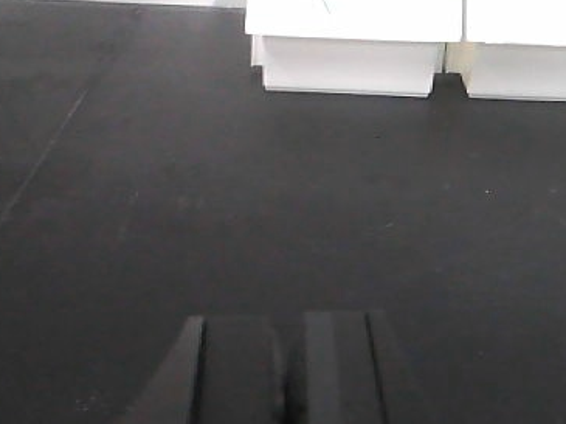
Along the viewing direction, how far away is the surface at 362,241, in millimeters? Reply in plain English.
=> The surface at 362,241 has a depth from the camera of 422 millimetres.
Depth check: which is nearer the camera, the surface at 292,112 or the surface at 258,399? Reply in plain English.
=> Out of the surface at 292,112 and the surface at 258,399, closest to the camera is the surface at 258,399.
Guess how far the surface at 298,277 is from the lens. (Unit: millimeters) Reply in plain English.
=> The range from the camera to the surface at 298,277 is 395 millimetres.
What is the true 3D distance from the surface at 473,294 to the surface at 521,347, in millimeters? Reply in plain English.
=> The actual distance between the surface at 473,294 and the surface at 521,347 is close to 40 millimetres.
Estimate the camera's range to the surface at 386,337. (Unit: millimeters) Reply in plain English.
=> The z-distance from the camera to the surface at 386,337 is 105 millimetres.
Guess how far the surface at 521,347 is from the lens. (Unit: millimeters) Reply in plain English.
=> The depth of the surface at 521,347 is 355 millimetres.
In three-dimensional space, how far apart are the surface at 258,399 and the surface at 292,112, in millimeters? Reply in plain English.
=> The straight-line distance between the surface at 258,399 and the surface at 292,112 is 476 millimetres.
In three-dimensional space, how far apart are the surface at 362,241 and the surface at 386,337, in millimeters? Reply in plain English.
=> A straight line from the surface at 362,241 to the surface at 386,337 would be 319 millimetres long.
